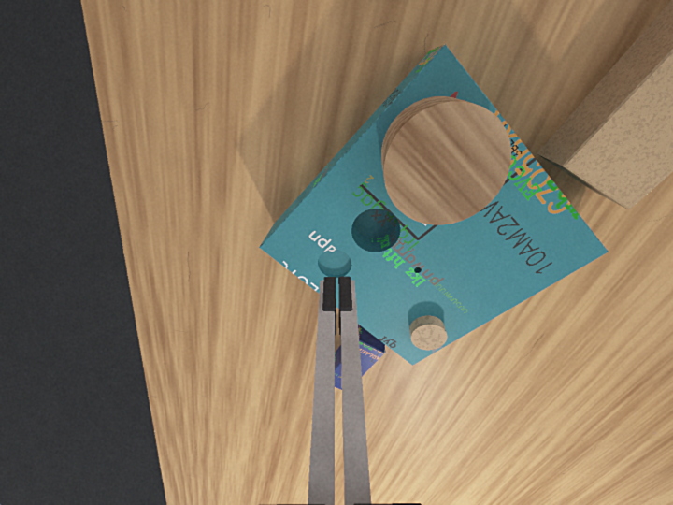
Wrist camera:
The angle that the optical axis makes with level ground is 59°.
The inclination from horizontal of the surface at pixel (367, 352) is 1°.
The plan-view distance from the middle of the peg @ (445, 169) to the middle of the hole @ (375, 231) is 50 mm.
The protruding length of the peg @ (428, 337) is 8 mm.
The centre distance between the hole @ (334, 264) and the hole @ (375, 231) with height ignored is 33 mm.
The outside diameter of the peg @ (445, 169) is 50 mm.
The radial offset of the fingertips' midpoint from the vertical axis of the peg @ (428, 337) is 92 mm.
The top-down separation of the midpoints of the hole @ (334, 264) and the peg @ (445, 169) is 83 mm.
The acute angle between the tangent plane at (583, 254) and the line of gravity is 90°.
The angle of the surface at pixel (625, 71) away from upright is 0°.
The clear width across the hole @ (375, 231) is 28 mm.
